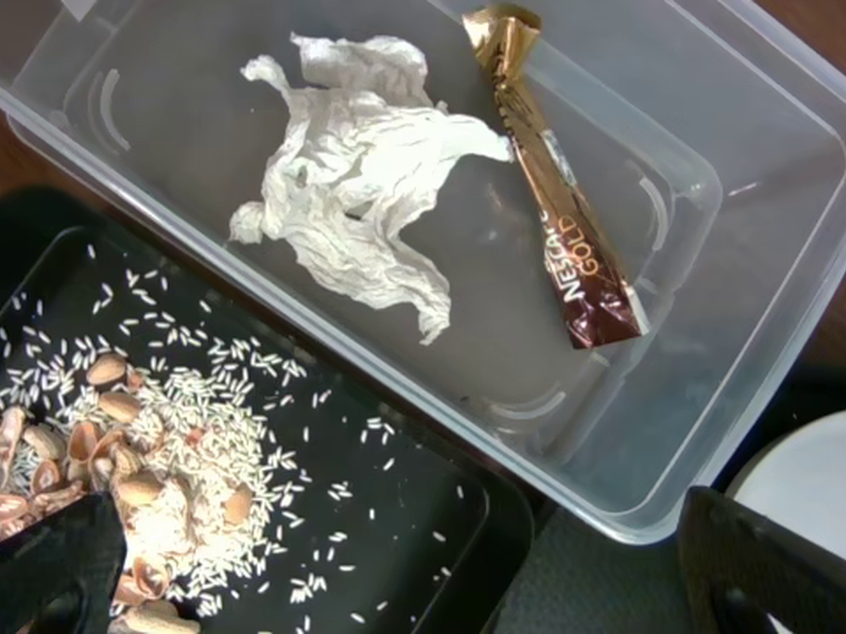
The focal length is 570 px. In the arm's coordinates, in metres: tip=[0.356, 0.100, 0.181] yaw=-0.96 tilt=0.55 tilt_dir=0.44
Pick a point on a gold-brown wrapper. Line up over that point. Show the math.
Gold-brown wrapper: pixel (605, 319)
Going straight down, the gripper lands at: (363, 421)
Error right in the image ≈ 0.113 m
Error up in the image ≈ 0.050 m
Image right, in the arm's axes = (cos(yaw), sin(yaw)) = (cos(-0.96), sin(-0.96)) = (0.574, -0.819)
Image up, in the arm's axes = (-sin(yaw), cos(yaw)) = (0.819, 0.574)
Move = error right × image right + error up × image up = 0.113 × (0.574, -0.819) + 0.050 × (0.819, 0.574) = (0.106, -0.064) m
New position = tip + move = (0.356, 0.100) + (0.106, -0.064) = (0.462, 0.036) m
Distance to move = √(0.106² + (-0.064)²) = 0.124 m
Lined up to begin with (within 0.02 m)? 0.124 ≥ 0.02, so no
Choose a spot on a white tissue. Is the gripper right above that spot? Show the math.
White tissue: pixel (374, 147)
Going straight down, the gripper lands at: (363, 421)
Error right in the image ≈ 0.002 m
Error up in the image ≈ 0.120 m
Image right, in the arm's axes = (cos(yaw), sin(yaw)) = (cos(-0.96), sin(-0.96)) = (0.574, -0.819)
Image up, in the arm's axes = (-sin(yaw), cos(yaw)) = (0.819, 0.574)
Move = error right × image right + error up × image up = 0.002 × (0.574, -0.819) + 0.120 × (0.819, 0.574) = (0.099, 0.067) m
New position = tip + move = (0.356, 0.100) + (0.099, 0.067) = (0.455, 0.167) m
Distance to move = √(0.099² + 0.067²) = 0.120 m
Lined up (within 0.02 m)? 0.120 ≥ 0.02, so no
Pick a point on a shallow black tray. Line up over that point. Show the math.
Shallow black tray: pixel (22, 258)
Going straight down, the gripper lands at: (363, 421)
Error right in the image ≈ -0.160 m
Error up in the image ≈ 0.075 m
Image right, in the arm's axes = (cos(yaw), sin(yaw)) = (cos(-0.96), sin(-0.96)) = (0.574, -0.819)
Image up, in the arm's axes = (-sin(yaw), cos(yaw)) = (0.819, 0.574)
Move = error right × image right + error up × image up = -0.160 × (0.574, -0.819) + 0.075 × (0.819, 0.574) = (-0.030, 0.174) m
New position = tip + move = (0.356, 0.100) + (-0.030, 0.174) = (0.326, 0.274) m
Distance to move = √((-0.030)² + 0.174²) = 0.177 m
Lined up to begin with (within 0.02 m)? 0.177 ≥ 0.02, so no
